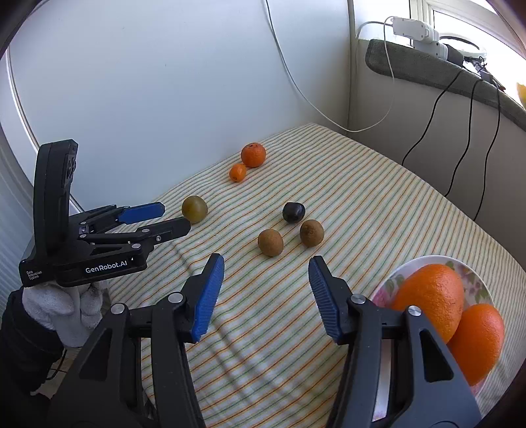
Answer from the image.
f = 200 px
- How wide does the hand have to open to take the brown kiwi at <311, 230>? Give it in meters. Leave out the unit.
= 0.024
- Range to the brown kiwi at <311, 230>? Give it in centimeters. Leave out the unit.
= 19.5
